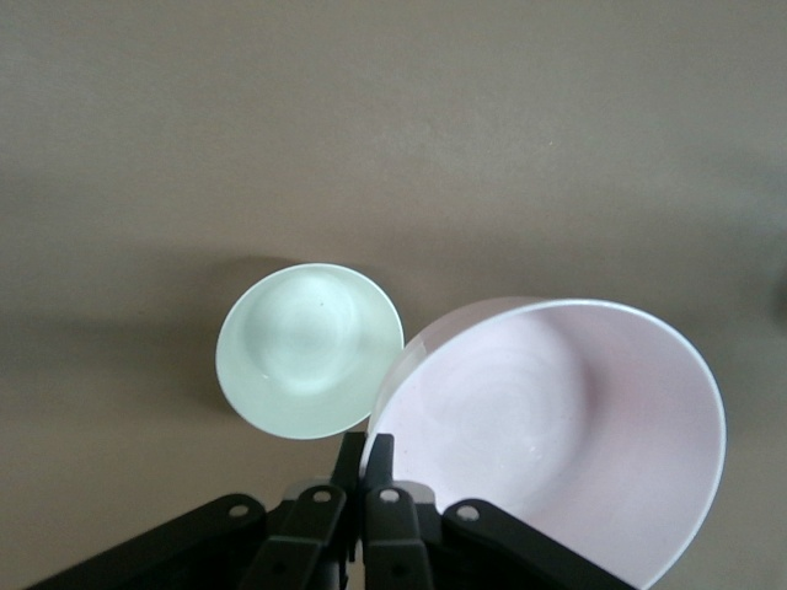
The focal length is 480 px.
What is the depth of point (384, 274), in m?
0.344
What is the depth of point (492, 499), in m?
0.193
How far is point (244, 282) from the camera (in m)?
0.318
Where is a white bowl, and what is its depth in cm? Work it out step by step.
Position in the image: (310, 341)
Edges: (265, 429), (347, 268)
Span in pixels = √((347 - 265)² + (429 - 268)²) = 181 px
Real span ≈ 11.6 cm
Depth = focal length × real span / span in pixels = 480 × 11.6 / 181 = 30.8 cm
